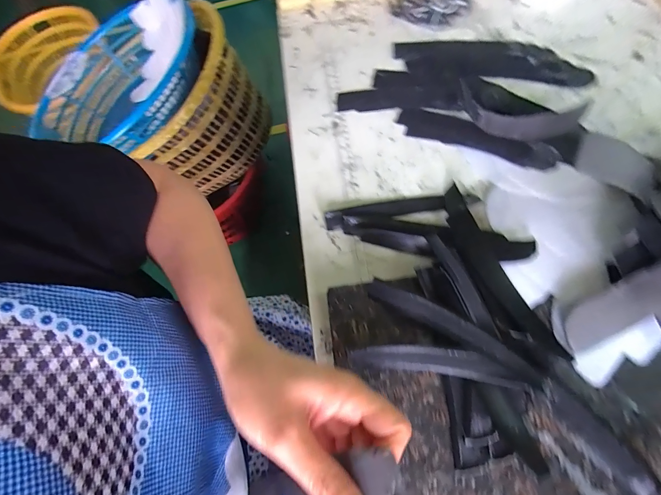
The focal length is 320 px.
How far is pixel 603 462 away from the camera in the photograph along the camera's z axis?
0.236m

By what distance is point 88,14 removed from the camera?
152.6 centimetres

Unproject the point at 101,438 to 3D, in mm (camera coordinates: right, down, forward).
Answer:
(-131, 109, 180)

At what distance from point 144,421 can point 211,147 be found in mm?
764

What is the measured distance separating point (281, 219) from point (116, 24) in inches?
30.31

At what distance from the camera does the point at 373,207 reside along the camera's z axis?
1.172 ft

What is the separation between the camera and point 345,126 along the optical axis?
0.411 meters

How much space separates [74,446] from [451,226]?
330mm

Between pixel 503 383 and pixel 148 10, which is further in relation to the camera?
pixel 148 10

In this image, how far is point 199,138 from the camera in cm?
80.5

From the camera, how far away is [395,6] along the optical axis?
1.534 ft

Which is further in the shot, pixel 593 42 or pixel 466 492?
pixel 593 42

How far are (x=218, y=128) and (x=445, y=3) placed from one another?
0.590 m

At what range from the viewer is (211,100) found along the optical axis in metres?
0.770

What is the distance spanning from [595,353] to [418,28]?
0.451 metres

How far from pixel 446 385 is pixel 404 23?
47.8cm

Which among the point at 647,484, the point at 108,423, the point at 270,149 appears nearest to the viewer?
the point at 108,423

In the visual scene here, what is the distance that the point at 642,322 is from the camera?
0.839 feet

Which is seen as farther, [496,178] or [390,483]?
[496,178]

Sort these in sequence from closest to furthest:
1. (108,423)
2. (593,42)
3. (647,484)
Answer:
(108,423), (647,484), (593,42)

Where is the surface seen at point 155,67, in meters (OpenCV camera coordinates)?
(-0.546, -0.562, 0.981)

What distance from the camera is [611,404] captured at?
0.248 meters

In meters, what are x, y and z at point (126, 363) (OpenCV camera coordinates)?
(-0.132, 0.075, 0.204)
